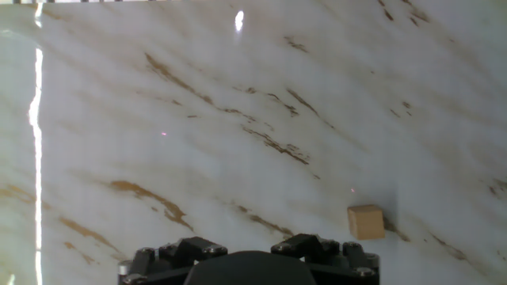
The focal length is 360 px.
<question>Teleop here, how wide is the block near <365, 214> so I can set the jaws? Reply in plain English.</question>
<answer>3.6 centimetres wide.</answer>
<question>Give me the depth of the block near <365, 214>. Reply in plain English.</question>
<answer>It's about 38.8 centimetres away.</answer>
